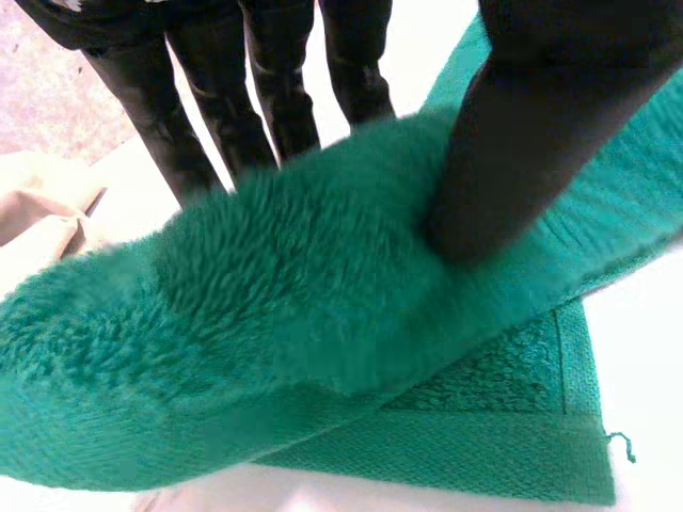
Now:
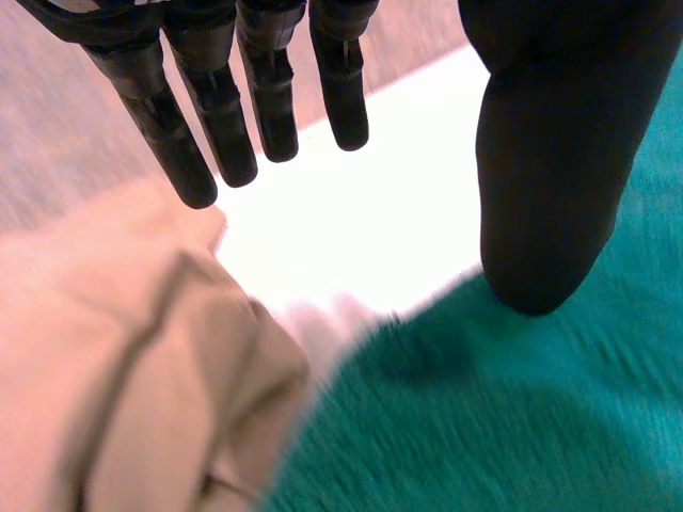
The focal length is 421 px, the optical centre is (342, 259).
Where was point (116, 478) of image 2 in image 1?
out of view
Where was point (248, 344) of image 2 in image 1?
[68, 248]
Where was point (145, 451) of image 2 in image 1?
out of view
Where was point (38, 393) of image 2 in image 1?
out of view
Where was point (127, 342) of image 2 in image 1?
out of view
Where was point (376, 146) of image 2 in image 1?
hidden
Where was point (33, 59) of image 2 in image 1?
out of view
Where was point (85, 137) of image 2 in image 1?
out of view
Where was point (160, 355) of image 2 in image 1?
out of view
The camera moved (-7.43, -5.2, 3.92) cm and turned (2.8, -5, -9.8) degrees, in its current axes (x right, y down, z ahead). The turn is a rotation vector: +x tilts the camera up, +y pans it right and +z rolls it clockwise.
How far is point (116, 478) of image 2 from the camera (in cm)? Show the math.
Match in image 1: out of view, so can't triangulate
Depth: about 14.4 cm
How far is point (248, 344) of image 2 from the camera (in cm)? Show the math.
Match in image 1: (68, 248)
Lens distortion: small
Corrected for the turn = (68, 248) rotated by (-2.8, 5, 9.8) degrees = (122, 228)
Disparity in x = 122 - 248 = -126 px
Pixels from centre = 122 - 342 = -220 px
Depth = (focal length * move right - pixels from centre * move ahead) / disparity = (421 * (-7.43) - (-220) * 3.92) / (-126) = (-3128.03 - (-862.4)) / (-126) = -2265.63 / (-126) = 18.0 cm
